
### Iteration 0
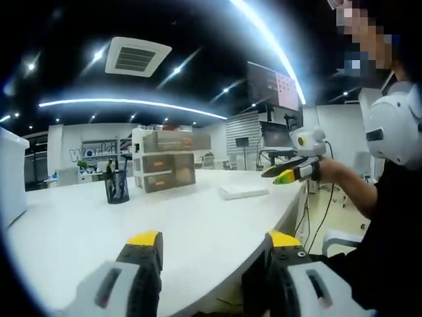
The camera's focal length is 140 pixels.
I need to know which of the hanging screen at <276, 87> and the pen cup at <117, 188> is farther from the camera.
The hanging screen

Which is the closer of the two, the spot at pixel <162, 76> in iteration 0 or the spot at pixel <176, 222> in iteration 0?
The spot at pixel <176, 222> in iteration 0

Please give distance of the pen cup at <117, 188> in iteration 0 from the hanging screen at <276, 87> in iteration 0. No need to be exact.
122cm


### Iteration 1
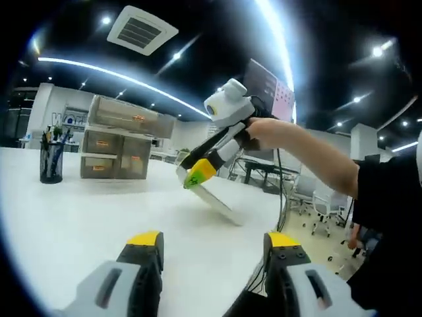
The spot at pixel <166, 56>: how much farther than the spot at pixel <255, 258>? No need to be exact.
193cm

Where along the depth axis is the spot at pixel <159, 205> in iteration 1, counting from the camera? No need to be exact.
27cm

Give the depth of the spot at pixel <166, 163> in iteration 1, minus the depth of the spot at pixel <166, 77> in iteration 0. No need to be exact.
-148cm

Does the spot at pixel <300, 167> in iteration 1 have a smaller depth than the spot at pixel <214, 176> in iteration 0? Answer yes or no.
No

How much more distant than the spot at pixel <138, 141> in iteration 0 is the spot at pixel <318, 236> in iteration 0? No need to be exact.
59cm

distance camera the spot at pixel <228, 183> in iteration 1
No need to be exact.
74cm

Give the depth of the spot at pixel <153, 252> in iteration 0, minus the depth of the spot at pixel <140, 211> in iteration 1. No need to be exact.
-15cm

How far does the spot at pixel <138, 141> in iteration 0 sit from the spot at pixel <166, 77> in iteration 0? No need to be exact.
302cm

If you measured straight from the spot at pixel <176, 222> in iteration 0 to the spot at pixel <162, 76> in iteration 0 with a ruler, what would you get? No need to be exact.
335cm

